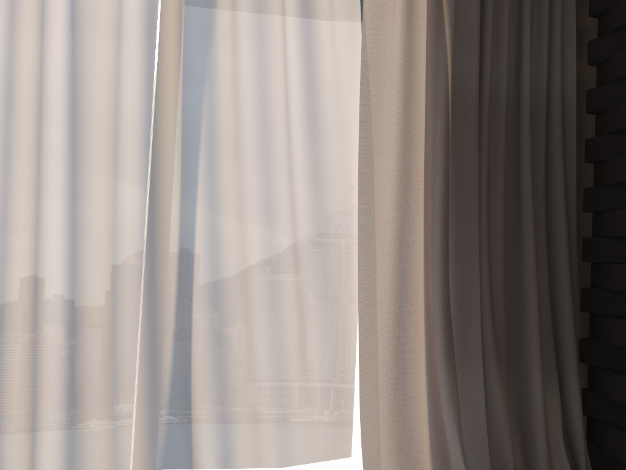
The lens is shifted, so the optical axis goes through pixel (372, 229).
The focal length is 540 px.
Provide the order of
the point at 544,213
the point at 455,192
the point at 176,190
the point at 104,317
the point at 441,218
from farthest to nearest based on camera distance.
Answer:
the point at 544,213
the point at 455,192
the point at 441,218
the point at 176,190
the point at 104,317

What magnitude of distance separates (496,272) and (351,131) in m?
0.76

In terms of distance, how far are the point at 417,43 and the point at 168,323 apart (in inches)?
49.0

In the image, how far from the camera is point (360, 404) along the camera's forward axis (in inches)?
72.2

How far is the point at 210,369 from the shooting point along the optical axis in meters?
1.65

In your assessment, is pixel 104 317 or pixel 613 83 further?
pixel 613 83

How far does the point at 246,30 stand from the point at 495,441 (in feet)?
5.39

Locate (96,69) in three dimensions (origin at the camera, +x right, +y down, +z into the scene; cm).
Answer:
(-74, -43, 144)

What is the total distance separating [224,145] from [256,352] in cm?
65

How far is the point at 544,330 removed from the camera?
6.83 ft

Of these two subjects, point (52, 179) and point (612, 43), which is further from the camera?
point (612, 43)

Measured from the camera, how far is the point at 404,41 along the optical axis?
193 cm

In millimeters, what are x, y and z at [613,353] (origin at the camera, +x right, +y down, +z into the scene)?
(900, 462, 2007)

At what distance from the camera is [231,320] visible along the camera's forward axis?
163 centimetres

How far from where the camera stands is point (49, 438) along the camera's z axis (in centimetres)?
147

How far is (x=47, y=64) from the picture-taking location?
1469mm

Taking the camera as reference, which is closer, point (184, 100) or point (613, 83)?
point (184, 100)

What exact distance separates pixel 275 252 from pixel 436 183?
61cm

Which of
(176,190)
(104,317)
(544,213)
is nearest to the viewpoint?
(104,317)

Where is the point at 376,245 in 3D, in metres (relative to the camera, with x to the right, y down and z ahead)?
(0.01, 0.06, 1.86)

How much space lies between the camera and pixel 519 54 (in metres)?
2.19

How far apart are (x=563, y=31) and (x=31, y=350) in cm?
224

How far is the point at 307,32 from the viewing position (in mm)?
1793
